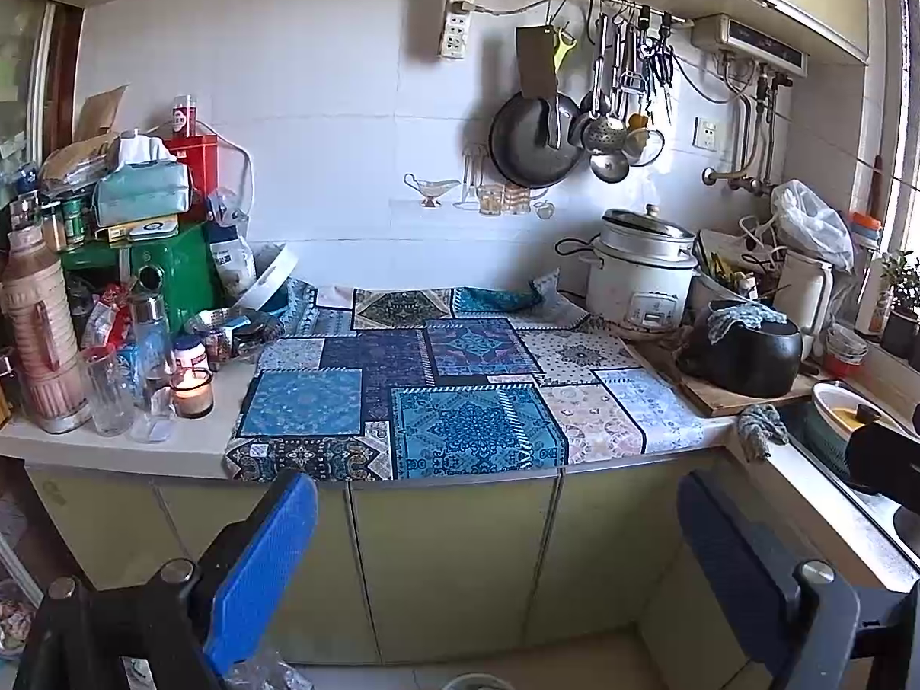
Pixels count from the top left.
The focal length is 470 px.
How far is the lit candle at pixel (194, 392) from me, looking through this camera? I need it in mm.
It's roughly 623 mm from the lens.
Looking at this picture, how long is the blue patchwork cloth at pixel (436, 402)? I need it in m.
close to 0.260 m
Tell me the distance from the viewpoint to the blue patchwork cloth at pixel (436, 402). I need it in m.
I'd say 0.766 m.
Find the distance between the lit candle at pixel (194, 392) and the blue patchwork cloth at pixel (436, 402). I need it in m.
I get 0.400 m.
